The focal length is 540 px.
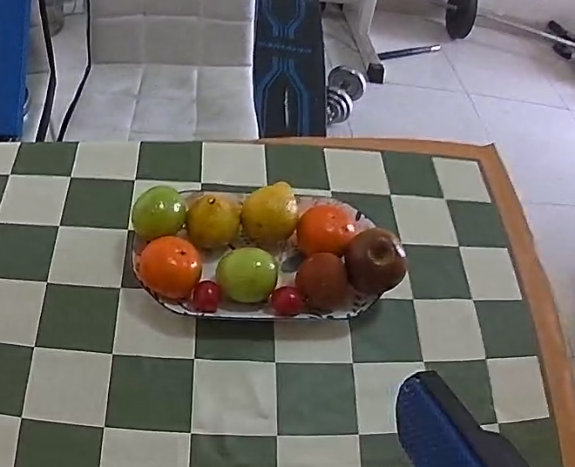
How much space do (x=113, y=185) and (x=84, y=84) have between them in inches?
26.17

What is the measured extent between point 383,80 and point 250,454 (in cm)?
181.7

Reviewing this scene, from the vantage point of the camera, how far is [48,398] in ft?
1.450

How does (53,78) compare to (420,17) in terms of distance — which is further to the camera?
(420,17)

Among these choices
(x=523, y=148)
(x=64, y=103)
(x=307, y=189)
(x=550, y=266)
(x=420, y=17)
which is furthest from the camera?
(x=420, y=17)

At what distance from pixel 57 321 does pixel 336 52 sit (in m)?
1.881

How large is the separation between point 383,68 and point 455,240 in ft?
4.954

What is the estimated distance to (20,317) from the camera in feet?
1.584

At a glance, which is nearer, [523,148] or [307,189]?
[307,189]

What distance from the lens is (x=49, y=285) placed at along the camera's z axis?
510 millimetres

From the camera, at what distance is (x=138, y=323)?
1.661ft

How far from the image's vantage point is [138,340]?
0.497m

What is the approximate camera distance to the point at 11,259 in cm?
51.9

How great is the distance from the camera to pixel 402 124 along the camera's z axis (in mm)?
1891

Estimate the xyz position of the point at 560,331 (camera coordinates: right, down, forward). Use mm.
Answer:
(340, 118, 589)

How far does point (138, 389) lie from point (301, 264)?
0.649 feet

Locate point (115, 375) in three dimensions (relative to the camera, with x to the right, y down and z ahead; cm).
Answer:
(-15.8, 13.5, 47.1)

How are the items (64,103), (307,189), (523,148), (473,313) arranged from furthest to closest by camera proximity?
(523,148)
(64,103)
(307,189)
(473,313)

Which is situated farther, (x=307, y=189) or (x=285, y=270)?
(x=307, y=189)

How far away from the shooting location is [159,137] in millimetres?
1066

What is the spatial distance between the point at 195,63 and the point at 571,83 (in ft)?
6.815

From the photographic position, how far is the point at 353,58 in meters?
2.113

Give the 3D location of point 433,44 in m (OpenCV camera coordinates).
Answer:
(0.699, -0.848, 2.297)
